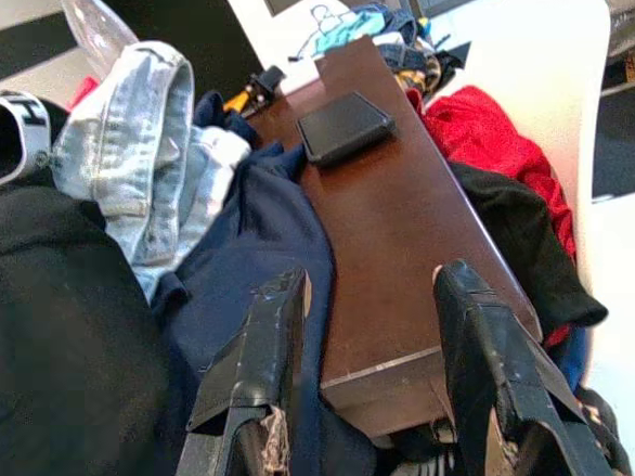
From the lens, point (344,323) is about 0.208 m away.
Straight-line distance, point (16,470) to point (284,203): 0.200 m.
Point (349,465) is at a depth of 0.195 m.
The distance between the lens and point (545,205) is 0.317 m.
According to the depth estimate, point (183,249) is 0.306 m from the camera.
